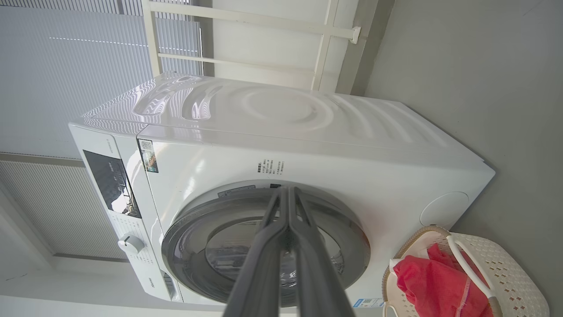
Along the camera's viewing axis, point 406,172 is 0.429 metres out.
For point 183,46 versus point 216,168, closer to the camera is point 216,168.
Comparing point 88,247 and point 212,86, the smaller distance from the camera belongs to point 212,86.
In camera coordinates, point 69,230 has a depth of 1.962 metres.
